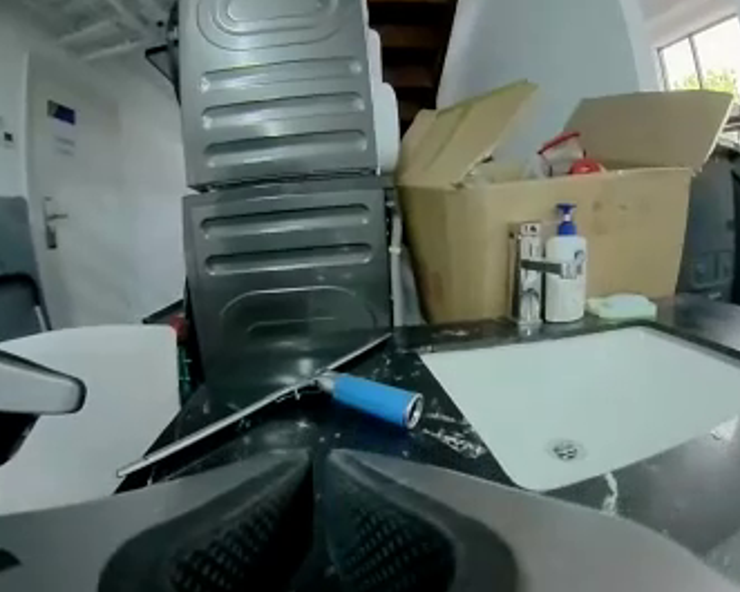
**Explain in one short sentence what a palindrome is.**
A palindrome is a word or phrase that reads the same forwards and backwards.

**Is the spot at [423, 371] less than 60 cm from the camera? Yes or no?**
Yes

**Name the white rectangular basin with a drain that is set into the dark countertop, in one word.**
Sink

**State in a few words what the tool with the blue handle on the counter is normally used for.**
Wiping water off surfaces

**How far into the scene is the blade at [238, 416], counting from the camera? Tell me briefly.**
The camera is 31.7 cm from the blade at [238, 416].

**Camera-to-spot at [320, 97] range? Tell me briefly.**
Somewhere near 76.3 cm.

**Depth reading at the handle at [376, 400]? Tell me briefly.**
Its depth is about 30.6 cm.

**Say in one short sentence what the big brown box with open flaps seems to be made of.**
It seems to be made of cardboard.

